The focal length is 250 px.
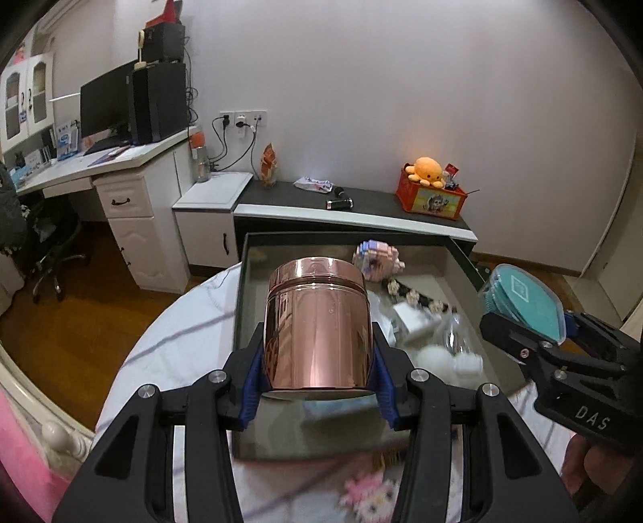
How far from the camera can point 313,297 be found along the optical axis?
3.83 inches

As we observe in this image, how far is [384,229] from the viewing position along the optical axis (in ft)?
3.401

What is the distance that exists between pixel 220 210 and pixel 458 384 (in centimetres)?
103.2

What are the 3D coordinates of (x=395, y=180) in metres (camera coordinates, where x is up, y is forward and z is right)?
(0.469, 1.274, 0.444)

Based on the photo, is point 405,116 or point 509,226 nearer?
point 405,116

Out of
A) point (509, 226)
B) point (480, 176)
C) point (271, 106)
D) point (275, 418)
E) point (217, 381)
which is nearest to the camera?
point (217, 381)

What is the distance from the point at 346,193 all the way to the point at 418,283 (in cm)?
99.4

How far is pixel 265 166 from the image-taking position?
1.142m

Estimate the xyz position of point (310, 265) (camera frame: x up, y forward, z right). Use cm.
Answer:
(0.0, 10.6, -0.2)

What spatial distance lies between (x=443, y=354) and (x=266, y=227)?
37.67 inches

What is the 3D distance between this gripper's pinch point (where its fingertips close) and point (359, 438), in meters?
0.124

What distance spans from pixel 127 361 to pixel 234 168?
124.9cm

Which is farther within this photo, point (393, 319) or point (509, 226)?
point (509, 226)

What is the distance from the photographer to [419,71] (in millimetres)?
860

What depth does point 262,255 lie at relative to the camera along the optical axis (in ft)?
0.970

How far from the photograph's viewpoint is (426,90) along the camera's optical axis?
3.030ft

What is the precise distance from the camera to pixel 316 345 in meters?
0.086

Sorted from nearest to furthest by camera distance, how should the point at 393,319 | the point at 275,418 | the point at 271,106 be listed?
the point at 275,418
the point at 393,319
the point at 271,106

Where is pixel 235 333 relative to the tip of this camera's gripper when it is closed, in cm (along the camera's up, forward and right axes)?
(-2.0, 5.5, -6.4)

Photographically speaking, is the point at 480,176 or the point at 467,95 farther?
the point at 480,176

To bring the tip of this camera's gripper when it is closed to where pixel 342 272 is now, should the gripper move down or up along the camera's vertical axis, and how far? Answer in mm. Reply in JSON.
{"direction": "up", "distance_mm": 31}

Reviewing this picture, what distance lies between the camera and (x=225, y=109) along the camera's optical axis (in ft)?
3.363

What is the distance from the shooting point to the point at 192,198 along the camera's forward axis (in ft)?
3.378

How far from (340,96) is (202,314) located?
1165 millimetres

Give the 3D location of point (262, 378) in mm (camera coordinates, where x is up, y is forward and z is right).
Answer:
(-44, 87, -20)

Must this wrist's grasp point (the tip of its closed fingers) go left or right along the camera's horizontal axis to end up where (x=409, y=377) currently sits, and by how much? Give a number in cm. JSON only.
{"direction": "right", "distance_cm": 3.2}

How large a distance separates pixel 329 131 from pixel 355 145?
0.154m
